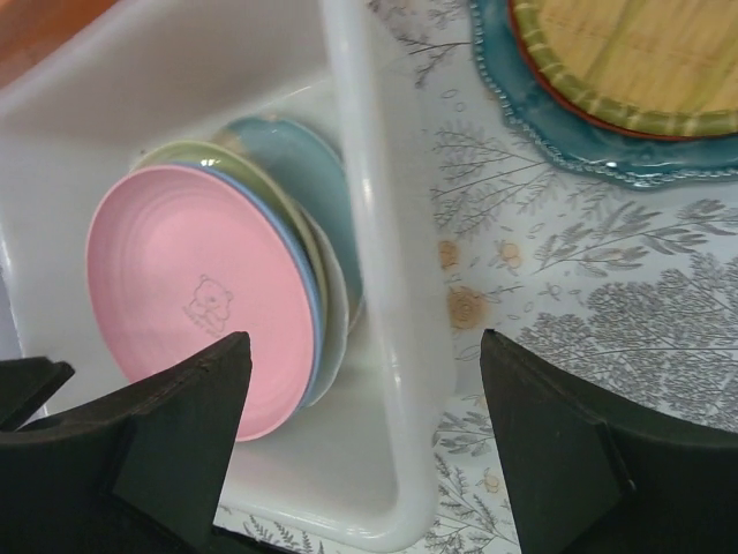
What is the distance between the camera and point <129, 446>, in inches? About 2.9 inches.
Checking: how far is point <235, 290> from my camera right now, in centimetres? About 31.4 centimetres.
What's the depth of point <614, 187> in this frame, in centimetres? About 25.0 centimetres.
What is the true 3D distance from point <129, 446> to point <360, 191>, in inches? About 5.4 inches.
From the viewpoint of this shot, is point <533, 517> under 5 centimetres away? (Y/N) N.
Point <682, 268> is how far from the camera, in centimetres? About 24.0 centimetres.
